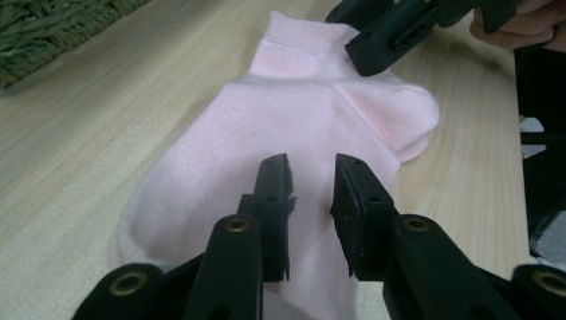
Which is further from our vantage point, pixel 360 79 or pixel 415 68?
pixel 415 68

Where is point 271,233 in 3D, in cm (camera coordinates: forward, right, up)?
(7.1, -0.3, -1.8)

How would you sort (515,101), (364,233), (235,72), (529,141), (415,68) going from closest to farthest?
(364,233), (235,72), (415,68), (515,101), (529,141)

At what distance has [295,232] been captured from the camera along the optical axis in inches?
3.65

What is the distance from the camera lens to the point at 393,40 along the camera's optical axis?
5.26 inches

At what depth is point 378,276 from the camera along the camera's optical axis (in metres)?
0.075

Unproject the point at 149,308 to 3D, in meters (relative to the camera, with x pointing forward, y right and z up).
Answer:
(0.049, -0.023, -0.025)

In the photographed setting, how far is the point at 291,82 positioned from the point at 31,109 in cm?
9.5

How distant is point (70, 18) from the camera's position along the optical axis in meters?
0.106

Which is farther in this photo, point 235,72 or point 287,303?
point 235,72

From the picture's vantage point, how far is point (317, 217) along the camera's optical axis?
0.317ft

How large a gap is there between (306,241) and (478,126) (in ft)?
0.510

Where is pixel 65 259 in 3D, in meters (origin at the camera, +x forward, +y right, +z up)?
(0.084, -0.063, -0.029)

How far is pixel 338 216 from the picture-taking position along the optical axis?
90mm

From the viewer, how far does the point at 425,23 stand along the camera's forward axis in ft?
0.432

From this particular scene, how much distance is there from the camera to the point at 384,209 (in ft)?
0.232

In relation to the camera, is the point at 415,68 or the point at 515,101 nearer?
the point at 415,68

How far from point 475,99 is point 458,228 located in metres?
0.106

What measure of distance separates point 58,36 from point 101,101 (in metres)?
0.027

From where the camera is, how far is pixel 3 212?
8.4 cm

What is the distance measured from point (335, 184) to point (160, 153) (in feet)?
0.203

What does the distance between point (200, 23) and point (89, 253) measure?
4.49 inches

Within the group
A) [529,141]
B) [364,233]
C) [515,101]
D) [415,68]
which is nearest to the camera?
[364,233]
